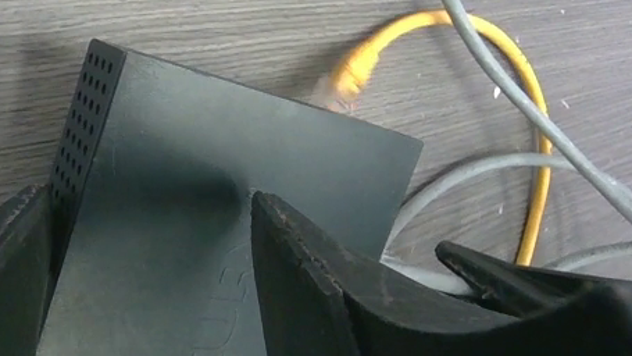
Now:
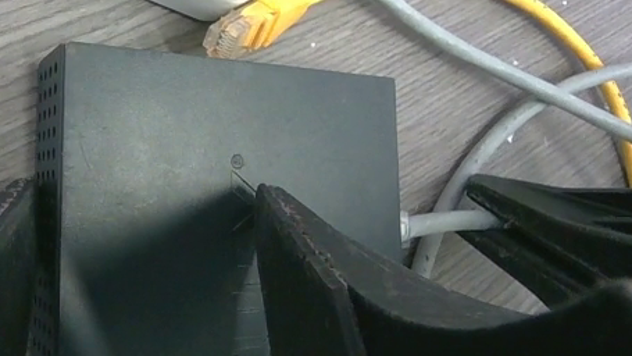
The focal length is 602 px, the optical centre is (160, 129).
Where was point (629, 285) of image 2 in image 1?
on the gripper
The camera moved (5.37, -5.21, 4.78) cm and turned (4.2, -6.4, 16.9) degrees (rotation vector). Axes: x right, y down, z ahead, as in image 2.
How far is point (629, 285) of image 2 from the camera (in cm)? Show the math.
In image 1: it moves with the camera, so can't triangulate
Estimated depth: about 3.6 cm
